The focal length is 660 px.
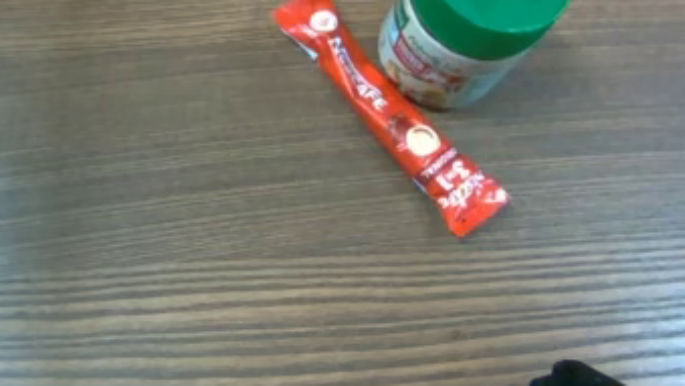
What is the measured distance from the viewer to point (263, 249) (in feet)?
1.068

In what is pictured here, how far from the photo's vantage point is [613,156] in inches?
14.86

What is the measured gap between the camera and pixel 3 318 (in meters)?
0.292

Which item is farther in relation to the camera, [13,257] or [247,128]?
[247,128]

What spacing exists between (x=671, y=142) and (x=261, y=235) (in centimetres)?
23.0

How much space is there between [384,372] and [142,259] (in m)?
0.128

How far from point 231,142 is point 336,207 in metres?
0.063

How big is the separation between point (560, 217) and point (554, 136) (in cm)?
4.5

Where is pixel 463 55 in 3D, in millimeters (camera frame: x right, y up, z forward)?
(53, 62, 306)

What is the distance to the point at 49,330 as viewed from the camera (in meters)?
0.295

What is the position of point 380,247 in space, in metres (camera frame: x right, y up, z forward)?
(0.018, -0.027, 0.338)

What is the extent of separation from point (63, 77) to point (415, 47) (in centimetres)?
18.2

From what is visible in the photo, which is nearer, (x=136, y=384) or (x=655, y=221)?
(x=136, y=384)

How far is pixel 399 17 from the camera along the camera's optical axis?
12.70 inches

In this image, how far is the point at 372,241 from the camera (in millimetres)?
338

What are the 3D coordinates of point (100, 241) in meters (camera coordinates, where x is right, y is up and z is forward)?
(-0.119, -0.024, 0.310)

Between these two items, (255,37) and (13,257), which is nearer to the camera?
(13,257)

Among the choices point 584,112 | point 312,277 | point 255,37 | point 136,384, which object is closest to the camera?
point 136,384

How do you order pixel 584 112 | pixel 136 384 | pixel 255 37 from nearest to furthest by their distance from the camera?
pixel 136 384
pixel 255 37
pixel 584 112

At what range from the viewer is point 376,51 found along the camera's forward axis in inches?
14.52

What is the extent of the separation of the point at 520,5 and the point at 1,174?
0.257 metres

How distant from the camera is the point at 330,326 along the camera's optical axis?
1.057 ft

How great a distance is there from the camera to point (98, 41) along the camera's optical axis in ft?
1.109
